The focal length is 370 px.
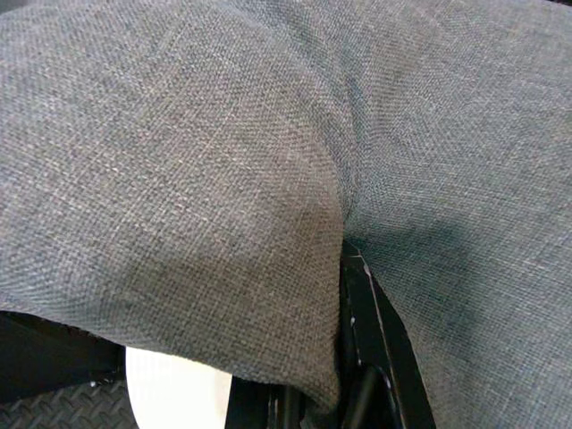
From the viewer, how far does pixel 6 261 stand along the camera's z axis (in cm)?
5.5

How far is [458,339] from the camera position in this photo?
0.278 ft

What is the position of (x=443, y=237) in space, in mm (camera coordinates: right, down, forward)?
(39, 6, 91)

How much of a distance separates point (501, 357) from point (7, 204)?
3.89 inches

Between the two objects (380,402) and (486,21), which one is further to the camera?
(486,21)

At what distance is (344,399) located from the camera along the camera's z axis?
0.210 feet

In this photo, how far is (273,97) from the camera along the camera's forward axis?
0.074m

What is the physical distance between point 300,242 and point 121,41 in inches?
1.98

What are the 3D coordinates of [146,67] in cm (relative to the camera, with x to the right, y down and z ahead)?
(-2.6, -2.7, 6.7)

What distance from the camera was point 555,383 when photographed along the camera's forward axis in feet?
0.248

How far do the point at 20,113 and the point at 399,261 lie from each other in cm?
8.7

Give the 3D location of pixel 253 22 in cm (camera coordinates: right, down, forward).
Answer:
(-0.8, -4.3, 8.2)

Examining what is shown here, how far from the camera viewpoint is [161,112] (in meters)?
0.064

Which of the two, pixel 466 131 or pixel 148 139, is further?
pixel 466 131

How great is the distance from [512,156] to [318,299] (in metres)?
0.064

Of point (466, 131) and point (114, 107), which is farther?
point (466, 131)

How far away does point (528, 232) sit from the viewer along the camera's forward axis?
0.085 metres

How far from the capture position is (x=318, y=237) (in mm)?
68

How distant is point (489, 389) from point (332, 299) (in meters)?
0.043

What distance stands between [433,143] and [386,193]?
1.8 cm

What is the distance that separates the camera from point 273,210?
0.206ft
